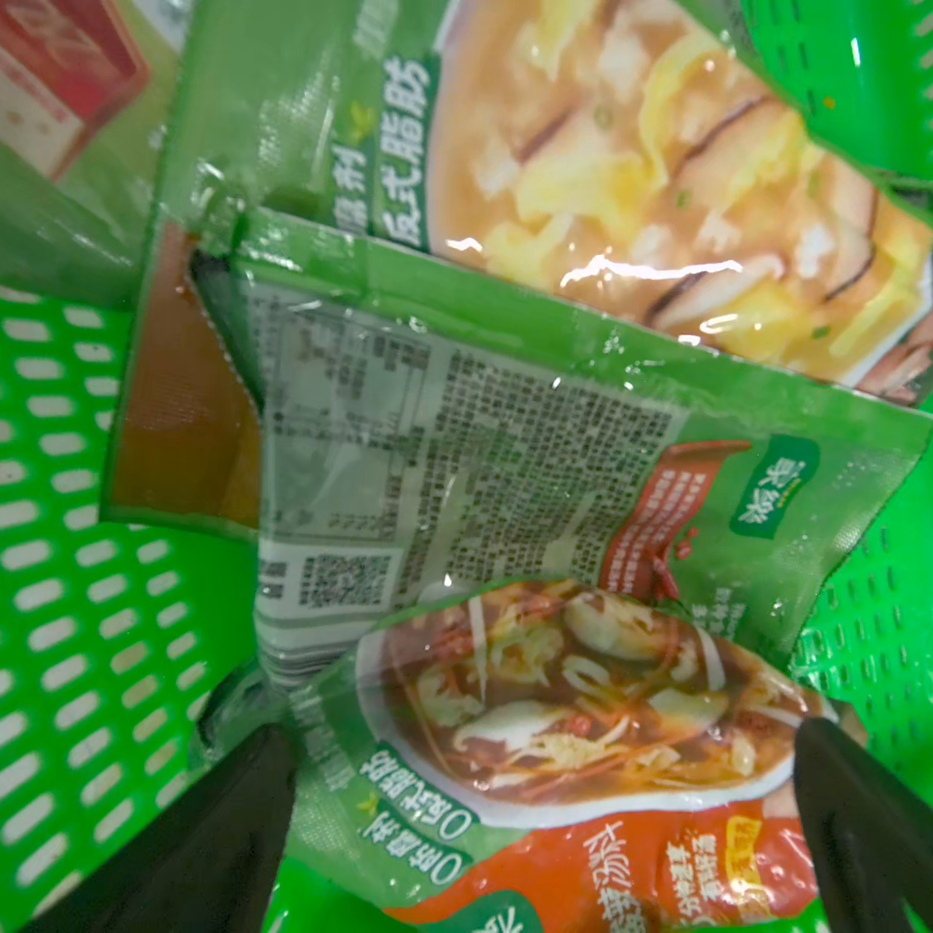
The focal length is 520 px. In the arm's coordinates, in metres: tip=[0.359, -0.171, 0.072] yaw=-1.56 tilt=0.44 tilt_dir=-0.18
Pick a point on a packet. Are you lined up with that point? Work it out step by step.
Packet: at (546, 772)
Where the gripper would land: (543, 742)
Error right in the picture ≈ 0.001 m
Error up in the picture ≈ -0.006 m
Picture right, in the arm's axes = (cos(yaw), sin(yaw)) = (cos(-1.56), sin(-1.56)) = (0.011, -1.000)
Picture up, in the arm's axes = (-sin(yaw), cos(yaw)) = (1.000, 0.011)
Move = error right × picture right + error up × picture up = 0.001 × (0.011, -1.000) + (-0.006) × (1.000, 0.011) = (-0.006, -0.001) m
New position = tip + move = (0.359, -0.171) + (-0.006, -0.001) = (0.353, -0.172) m
Distance to move = √((-0.006)² + (-0.001)²) = 0.006 m
Lined up (within 0.02 m)? 0.006 < 0.02, so yes
